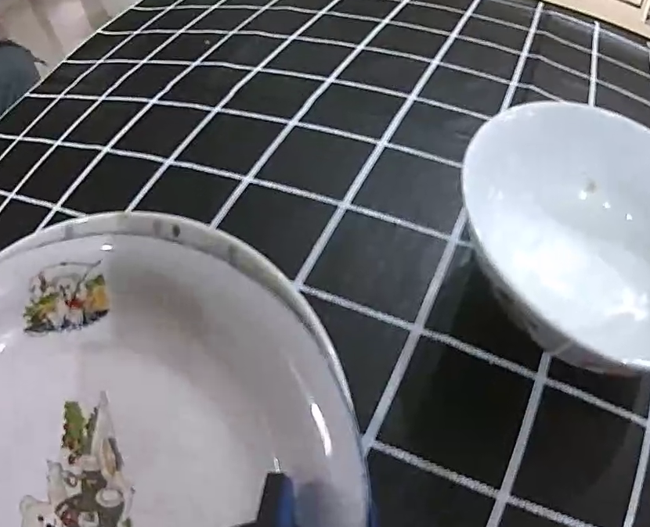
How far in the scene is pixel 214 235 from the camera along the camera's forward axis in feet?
0.47

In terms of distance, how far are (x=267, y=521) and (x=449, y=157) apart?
0.612ft

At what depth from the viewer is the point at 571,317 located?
0.16m

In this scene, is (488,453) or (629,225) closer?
(488,453)

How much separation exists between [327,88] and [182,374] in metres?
0.19

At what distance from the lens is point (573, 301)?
16.1 cm

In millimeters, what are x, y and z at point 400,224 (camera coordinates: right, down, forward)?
(31, -17, 199)

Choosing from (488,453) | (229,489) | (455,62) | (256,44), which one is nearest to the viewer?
(229,489)

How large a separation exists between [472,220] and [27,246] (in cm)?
14.8

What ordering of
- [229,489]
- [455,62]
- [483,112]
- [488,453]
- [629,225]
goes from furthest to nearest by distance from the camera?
[455,62] → [483,112] → [629,225] → [488,453] → [229,489]

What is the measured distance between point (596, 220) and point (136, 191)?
21.0cm

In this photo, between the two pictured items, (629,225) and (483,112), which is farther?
(483,112)

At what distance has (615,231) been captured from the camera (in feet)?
0.55

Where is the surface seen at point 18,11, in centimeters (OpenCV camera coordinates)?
(-157.2, -144.6, 190.0)

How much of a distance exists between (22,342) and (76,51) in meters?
0.32

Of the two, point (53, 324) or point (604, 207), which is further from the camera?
point (604, 207)

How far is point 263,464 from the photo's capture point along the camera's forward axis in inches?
4.64

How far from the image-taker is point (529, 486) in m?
0.13

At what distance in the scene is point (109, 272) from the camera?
0.478 ft

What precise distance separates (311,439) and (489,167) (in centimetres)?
10.4

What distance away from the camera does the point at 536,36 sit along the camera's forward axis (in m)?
0.30

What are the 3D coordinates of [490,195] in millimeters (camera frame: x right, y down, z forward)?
(54, -24, 151)

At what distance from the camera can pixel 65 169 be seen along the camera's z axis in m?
0.25
